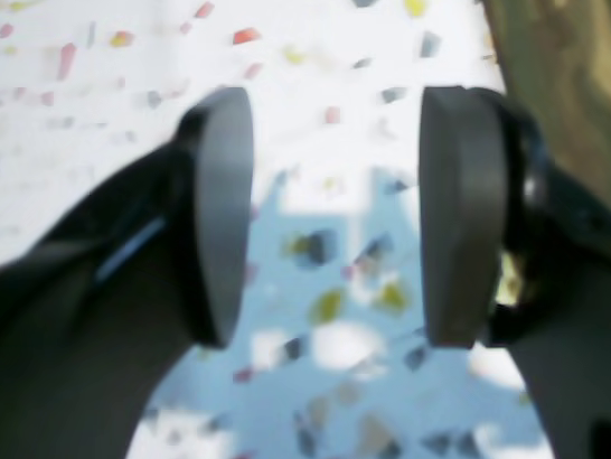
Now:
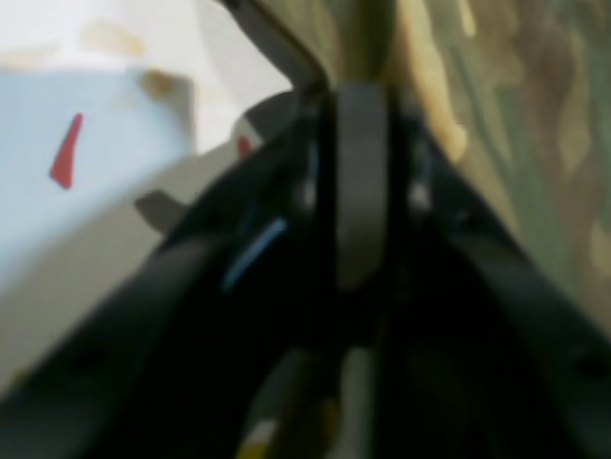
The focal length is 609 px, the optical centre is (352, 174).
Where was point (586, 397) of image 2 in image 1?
on the gripper
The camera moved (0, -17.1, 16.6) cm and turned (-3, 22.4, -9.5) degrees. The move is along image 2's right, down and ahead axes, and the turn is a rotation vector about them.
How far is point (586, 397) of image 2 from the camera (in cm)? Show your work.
Same point in image 1: it moves with the camera, so can't triangulate
Depth by eye ≈ 6.1 cm
